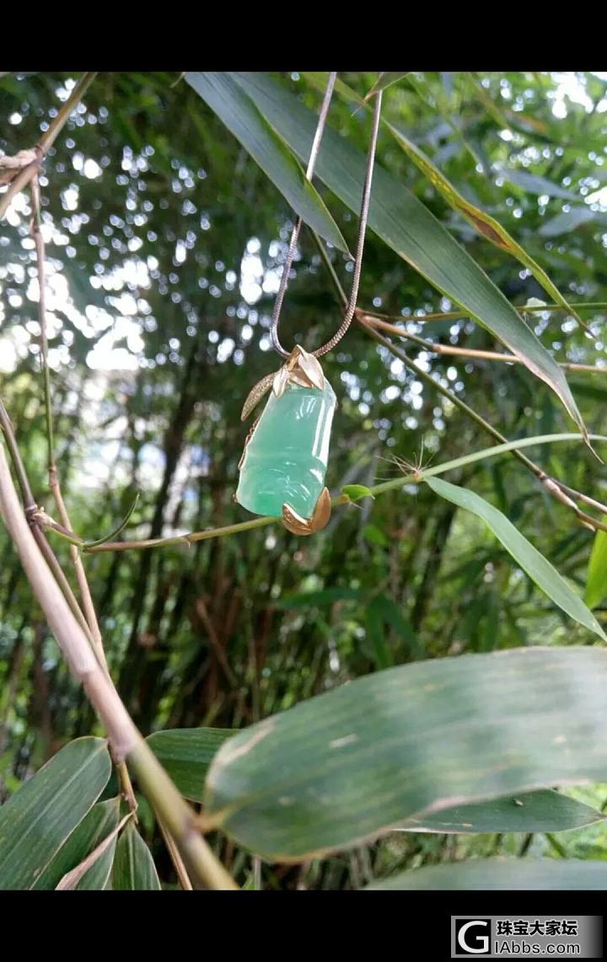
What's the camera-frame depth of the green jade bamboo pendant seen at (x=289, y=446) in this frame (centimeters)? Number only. 16.2
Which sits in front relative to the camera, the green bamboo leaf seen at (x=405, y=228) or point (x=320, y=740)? point (x=320, y=740)
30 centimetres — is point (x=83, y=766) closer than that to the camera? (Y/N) Y.
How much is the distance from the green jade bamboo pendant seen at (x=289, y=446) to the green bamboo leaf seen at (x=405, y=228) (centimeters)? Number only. 5.4
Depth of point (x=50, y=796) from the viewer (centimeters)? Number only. 15.0
